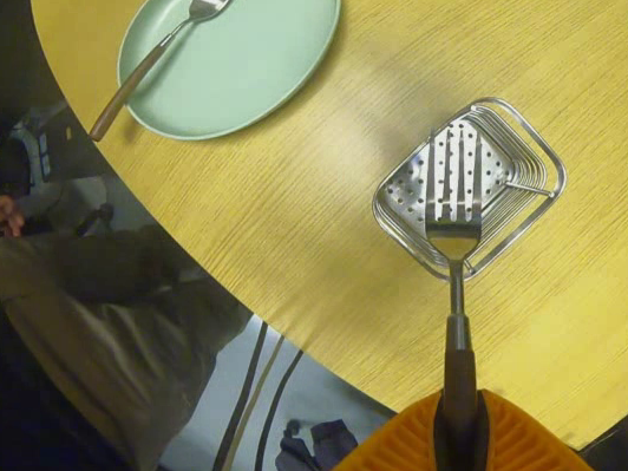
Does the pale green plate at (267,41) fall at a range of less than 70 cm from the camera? Yes.
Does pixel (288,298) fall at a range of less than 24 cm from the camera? No.
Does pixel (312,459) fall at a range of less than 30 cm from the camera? No.
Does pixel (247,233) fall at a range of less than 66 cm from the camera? Yes.
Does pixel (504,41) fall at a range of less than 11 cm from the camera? No.
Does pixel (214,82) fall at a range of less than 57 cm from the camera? Yes.
